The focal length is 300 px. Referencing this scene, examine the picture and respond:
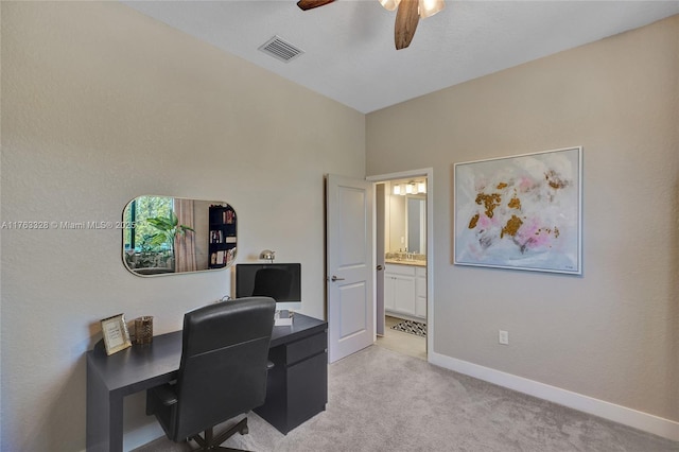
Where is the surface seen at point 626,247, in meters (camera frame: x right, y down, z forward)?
(2.06, 0.16, 2.15)

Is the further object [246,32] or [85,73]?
[246,32]

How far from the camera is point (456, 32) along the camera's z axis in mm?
2164

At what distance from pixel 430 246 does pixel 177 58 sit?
273 cm

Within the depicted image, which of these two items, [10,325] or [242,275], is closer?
[10,325]

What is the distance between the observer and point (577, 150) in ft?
7.61

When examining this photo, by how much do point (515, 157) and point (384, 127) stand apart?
151 cm

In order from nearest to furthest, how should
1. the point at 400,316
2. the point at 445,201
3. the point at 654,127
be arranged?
the point at 654,127, the point at 445,201, the point at 400,316

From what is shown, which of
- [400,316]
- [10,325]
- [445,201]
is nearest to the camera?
[10,325]

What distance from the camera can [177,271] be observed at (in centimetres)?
214

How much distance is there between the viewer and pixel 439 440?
6.54 feet

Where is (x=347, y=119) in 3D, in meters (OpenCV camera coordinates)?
(0.09, -1.26, 3.55)

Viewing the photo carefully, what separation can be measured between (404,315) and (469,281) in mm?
1884

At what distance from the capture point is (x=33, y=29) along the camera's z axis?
64.1 inches

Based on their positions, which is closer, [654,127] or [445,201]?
[654,127]

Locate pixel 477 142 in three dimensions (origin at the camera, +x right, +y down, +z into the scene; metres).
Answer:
(1.32, -0.79, 2.86)

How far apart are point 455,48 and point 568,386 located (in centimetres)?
281

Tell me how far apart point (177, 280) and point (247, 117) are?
1.44 metres

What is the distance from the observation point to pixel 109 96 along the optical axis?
1.87 metres

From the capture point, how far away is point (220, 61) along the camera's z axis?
2389mm

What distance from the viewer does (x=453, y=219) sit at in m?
2.99

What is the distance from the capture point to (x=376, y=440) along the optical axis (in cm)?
199

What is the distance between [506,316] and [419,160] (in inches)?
68.7
